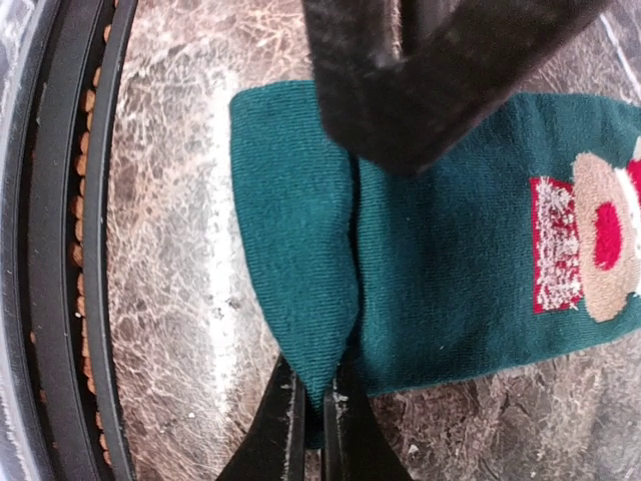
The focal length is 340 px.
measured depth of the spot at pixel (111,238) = 0.099 metres
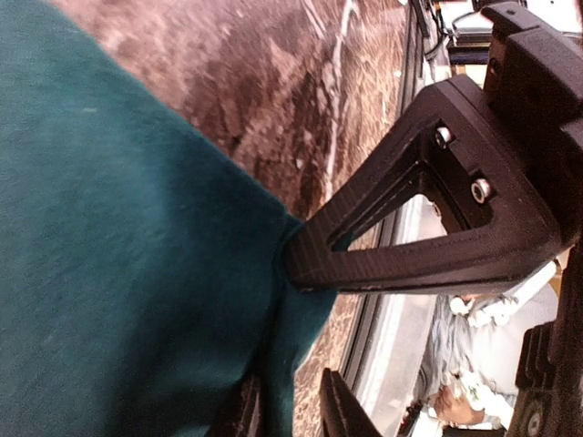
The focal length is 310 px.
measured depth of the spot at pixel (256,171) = 0.092 metres
